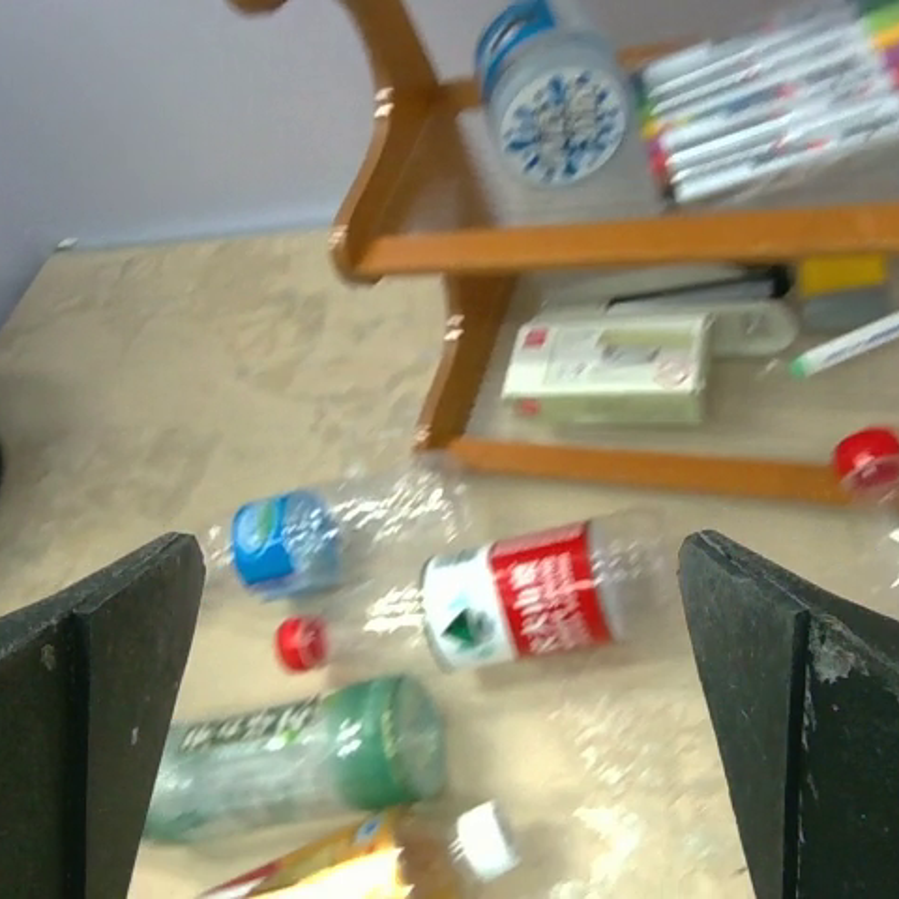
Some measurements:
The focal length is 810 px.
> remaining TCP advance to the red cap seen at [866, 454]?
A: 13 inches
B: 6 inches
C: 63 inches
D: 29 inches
B
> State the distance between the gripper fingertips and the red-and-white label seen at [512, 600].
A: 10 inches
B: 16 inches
A
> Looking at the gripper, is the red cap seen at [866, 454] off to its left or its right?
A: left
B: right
B
